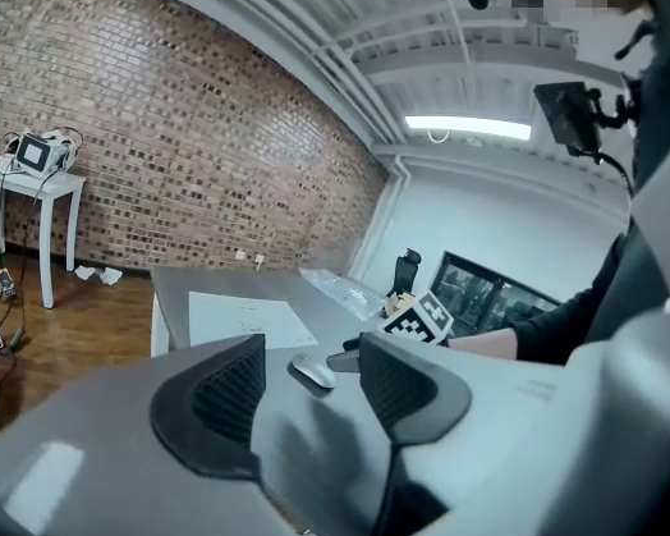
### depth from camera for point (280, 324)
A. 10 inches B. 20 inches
B. 20 inches

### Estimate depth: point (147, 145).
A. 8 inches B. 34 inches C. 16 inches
B. 34 inches

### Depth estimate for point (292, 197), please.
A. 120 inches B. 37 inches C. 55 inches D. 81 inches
D. 81 inches

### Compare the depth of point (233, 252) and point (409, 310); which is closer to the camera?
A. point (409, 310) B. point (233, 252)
A. point (409, 310)

